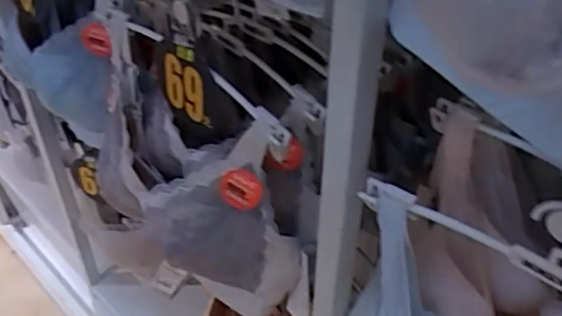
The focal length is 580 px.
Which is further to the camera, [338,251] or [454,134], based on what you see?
[338,251]

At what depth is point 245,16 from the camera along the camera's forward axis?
1.960 ft

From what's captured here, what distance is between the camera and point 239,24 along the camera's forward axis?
1.940ft

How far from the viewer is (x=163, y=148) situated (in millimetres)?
618

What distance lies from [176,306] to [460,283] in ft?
2.71

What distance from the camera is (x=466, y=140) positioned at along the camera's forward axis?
1.517ft

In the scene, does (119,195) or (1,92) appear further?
(1,92)

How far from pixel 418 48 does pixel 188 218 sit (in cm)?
30.3

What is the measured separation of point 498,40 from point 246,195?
30.0 centimetres

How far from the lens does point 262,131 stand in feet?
1.64

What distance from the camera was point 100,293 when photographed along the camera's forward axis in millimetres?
1275

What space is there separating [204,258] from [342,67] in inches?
10.35

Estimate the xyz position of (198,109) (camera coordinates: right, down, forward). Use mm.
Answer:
(-80, -47, 564)

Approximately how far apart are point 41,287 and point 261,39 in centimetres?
135.3

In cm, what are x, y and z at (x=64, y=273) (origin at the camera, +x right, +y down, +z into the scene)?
(-60.2, 32.0, 165.0)

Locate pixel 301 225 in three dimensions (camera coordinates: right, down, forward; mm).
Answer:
(21, 70, 601)

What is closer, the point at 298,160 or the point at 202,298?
the point at 298,160

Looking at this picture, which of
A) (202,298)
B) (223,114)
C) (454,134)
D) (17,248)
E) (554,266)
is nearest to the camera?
(554,266)

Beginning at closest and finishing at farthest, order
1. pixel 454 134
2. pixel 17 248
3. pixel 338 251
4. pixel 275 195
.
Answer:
pixel 454 134
pixel 338 251
pixel 275 195
pixel 17 248

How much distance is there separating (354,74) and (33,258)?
160.3cm

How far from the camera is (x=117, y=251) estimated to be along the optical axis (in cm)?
103.1

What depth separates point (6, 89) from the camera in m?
1.20

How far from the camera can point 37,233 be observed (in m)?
1.75
